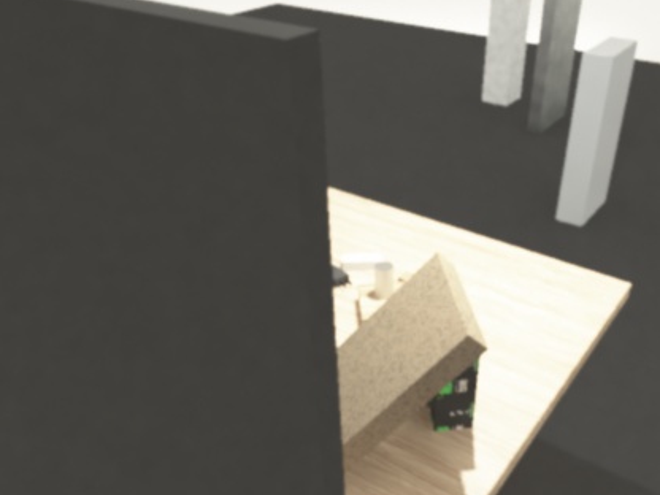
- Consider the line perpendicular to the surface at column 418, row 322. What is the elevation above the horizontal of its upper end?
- 43 deg
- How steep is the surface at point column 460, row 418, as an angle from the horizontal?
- 90 deg
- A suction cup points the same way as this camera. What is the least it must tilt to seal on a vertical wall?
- 31 deg
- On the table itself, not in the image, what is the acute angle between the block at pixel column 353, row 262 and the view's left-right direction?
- 3 deg
